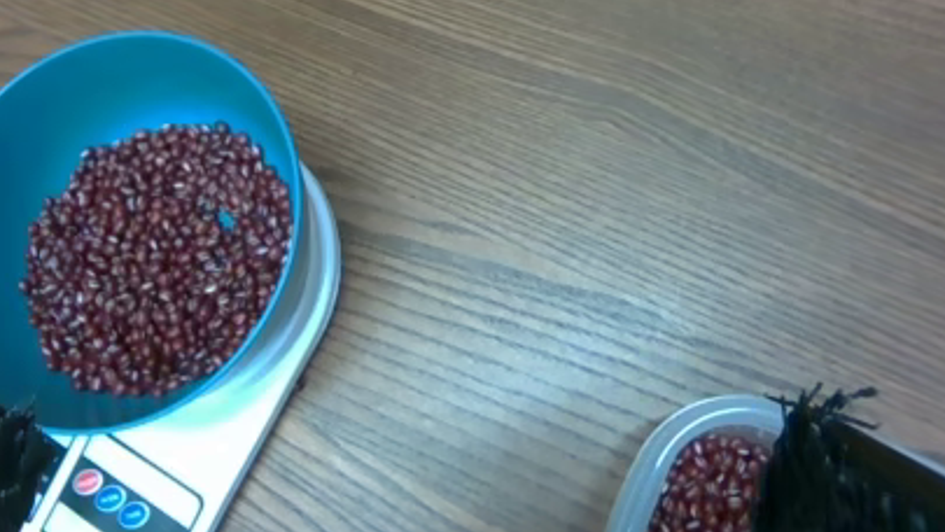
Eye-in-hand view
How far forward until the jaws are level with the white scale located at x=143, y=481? It's 7.3 in.
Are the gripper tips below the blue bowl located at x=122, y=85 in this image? Yes.
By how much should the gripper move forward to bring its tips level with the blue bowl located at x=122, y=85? The blue bowl is 10.5 in ahead.
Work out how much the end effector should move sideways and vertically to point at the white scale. You'd go 4.9 in left and 8.2 in down.
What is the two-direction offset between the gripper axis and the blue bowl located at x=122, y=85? Move the gripper 5.4 in left and 1.6 in down.
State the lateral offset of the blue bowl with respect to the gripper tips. Approximately 5.4 in left.
